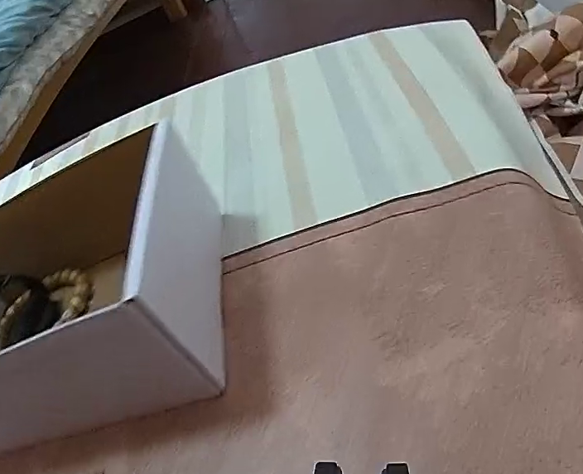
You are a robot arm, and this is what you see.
| the pink plush cloth at (447, 382) vs pixel (378, 161) closest | The pink plush cloth at (447, 382) |
| camera-to-pixel (582, 445) distance | 6 inches |
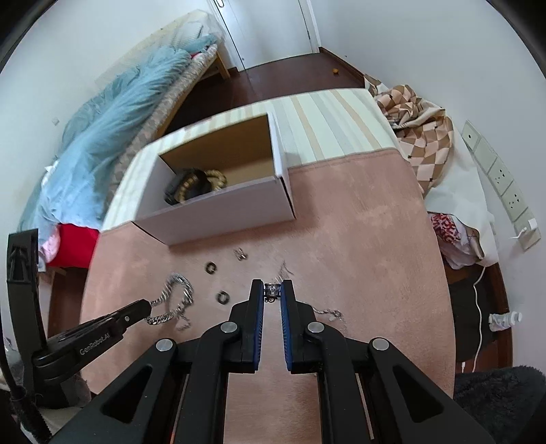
| pixel (318, 100) vs pixel (401, 176) closest | Pixel (401, 176) |
| camera-to-pixel (413, 189) distance | 8 inches |
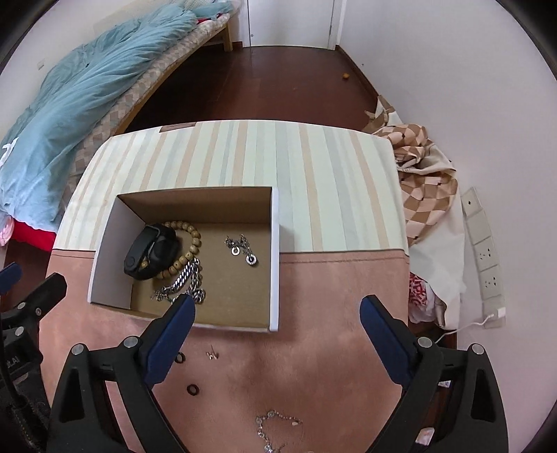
| the small earring at (212, 355) vs the open cardboard box at (274, 244) closest | The open cardboard box |
| camera-to-pixel (251, 178) distance | 11 inches |
